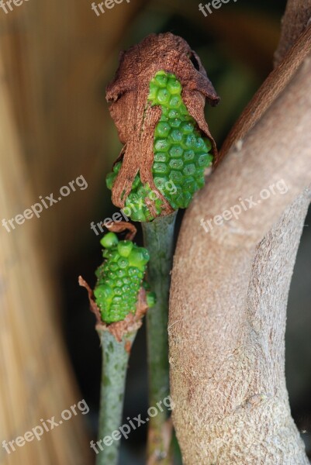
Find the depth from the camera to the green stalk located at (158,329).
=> about 31 centimeters
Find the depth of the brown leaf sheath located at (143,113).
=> about 26 centimeters
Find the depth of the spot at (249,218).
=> about 22 centimeters
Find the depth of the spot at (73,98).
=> about 39 centimeters
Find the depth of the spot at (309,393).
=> about 35 centimeters
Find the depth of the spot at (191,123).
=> about 26 centimeters
